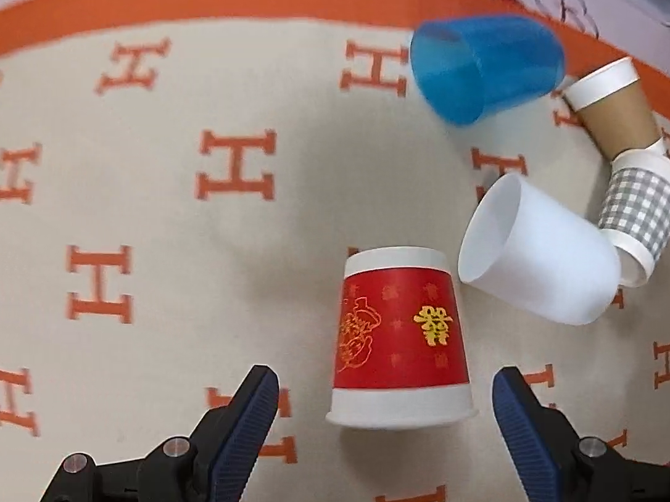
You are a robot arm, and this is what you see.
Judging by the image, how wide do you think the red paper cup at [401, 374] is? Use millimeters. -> approx. 55 mm
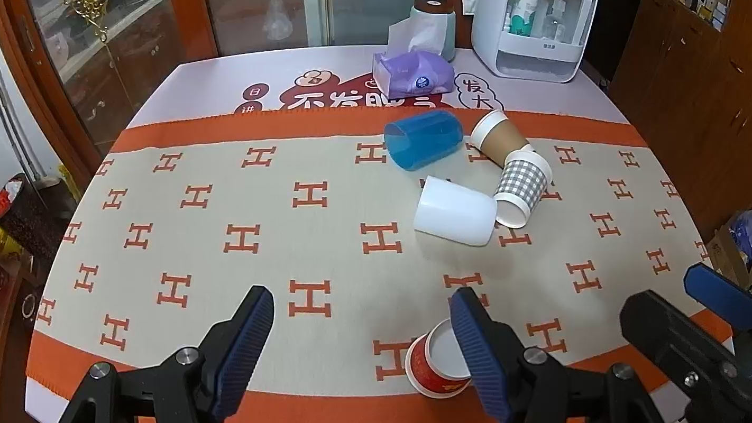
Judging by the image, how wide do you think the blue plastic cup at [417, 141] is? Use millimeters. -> approx. 71 mm
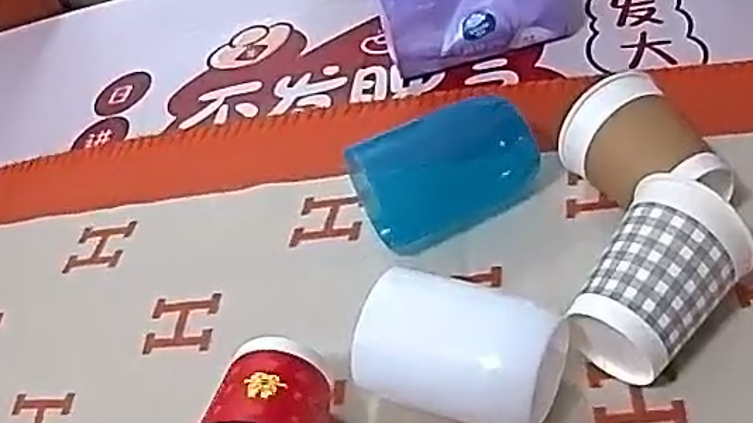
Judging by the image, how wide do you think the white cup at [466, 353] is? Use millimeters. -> approx. 65 mm
